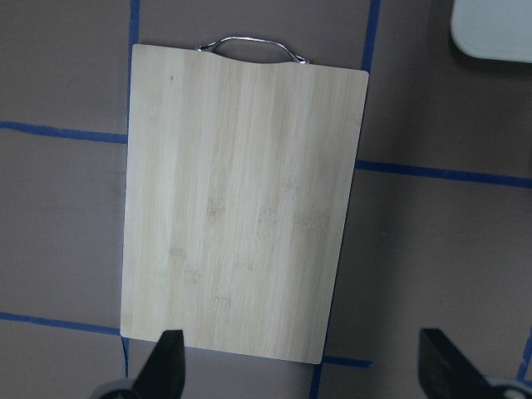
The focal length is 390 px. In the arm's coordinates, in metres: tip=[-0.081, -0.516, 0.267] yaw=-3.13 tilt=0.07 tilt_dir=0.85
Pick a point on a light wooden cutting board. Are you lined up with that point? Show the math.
Light wooden cutting board: pixel (243, 147)
Spot straight below the gripper: (293, 212)
Error right in the picture ~ -0.052 m
Error up in the picture ~ 0.072 m
Picture right, in the arm's axes = (cos(yaw), sin(yaw)) = (cos(-3.13), sin(-3.13)) = (-1.000, -0.012)
Picture up, in the arm's axes = (-sin(yaw), cos(yaw)) = (0.012, -1.000)
Move = error right * picture right + error up * picture up = -0.052 * (-1.000, -0.012) + 0.072 * (0.012, -1.000) = (0.053, -0.071) m
New position = tip + move = (-0.081, -0.516) + (0.053, -0.071) = (-0.028, -0.587) m
Distance to move = sqrt(0.053**2 + (-0.071)**2) = 0.089 m
Lined up (within 0.02 m)? 0.089 >= 0.02, so no
